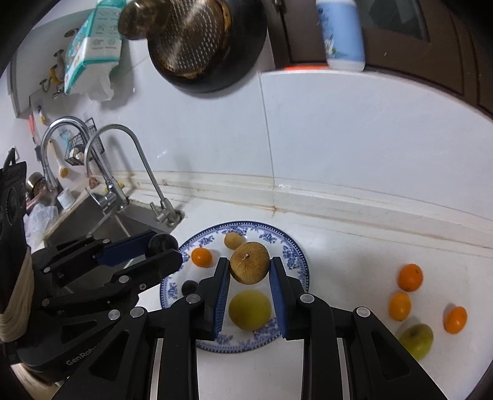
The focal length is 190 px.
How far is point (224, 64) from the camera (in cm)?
20.1
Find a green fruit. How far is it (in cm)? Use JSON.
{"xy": [250, 309], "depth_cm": 18.4}
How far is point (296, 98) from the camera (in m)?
0.230
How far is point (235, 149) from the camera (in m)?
0.335
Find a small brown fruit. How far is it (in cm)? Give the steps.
Location: (250, 261)
Edges: (249, 242), (249, 284)
Apparent size = 284 − 242 = 42 px
Physical size ≈ 2.6 cm
Depth = focal length × physical size ÷ apparent size = 190 × 2.6 ÷ 42 = 11.8 cm
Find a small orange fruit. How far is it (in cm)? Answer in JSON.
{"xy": [399, 304], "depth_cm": 15.5}
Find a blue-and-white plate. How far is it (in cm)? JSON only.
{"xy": [231, 339], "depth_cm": 18.6}
